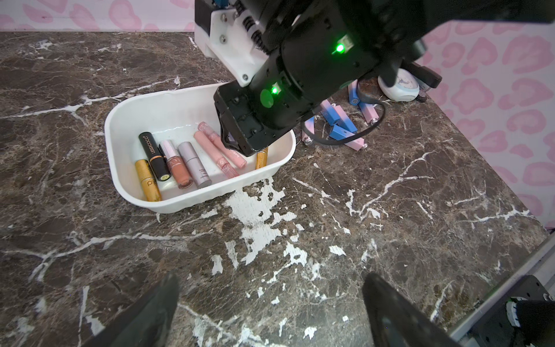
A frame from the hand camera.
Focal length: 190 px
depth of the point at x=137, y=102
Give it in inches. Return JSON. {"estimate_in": 10.9}
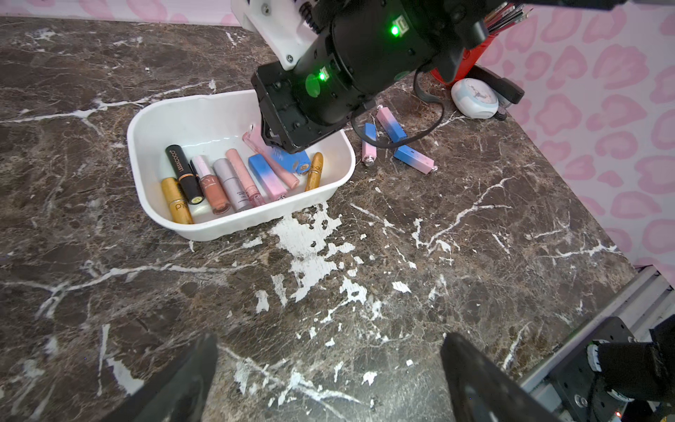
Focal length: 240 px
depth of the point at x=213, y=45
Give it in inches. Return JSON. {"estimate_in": 17.2}
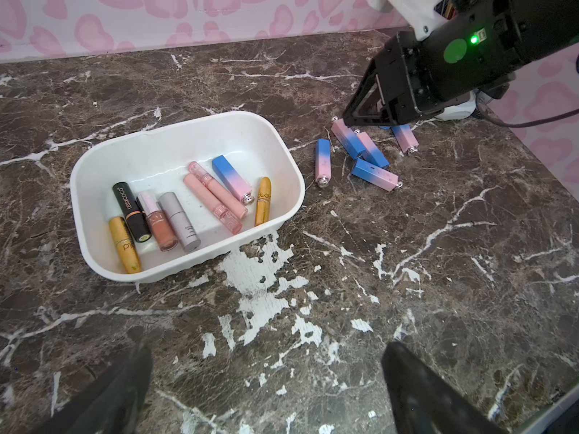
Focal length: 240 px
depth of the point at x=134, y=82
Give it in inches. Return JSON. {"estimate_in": 15.6}
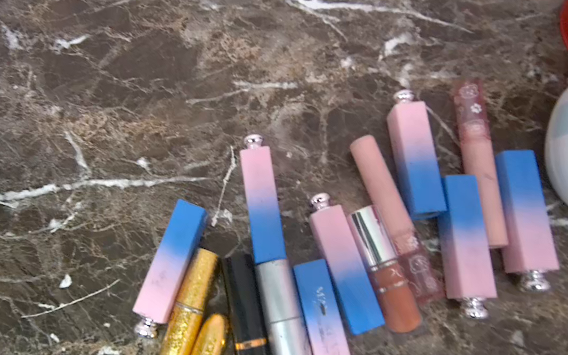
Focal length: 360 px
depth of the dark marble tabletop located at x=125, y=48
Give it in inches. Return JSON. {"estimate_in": 10.9}
